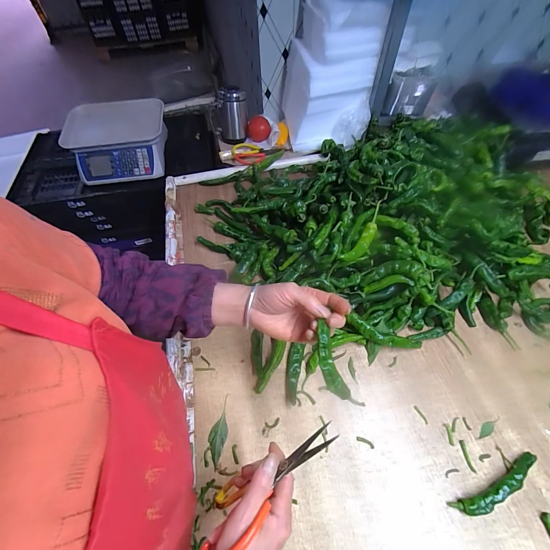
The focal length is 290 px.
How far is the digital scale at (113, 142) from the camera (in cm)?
88.1
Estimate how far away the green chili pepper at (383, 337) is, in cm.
52.7
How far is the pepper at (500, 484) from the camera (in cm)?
41.0
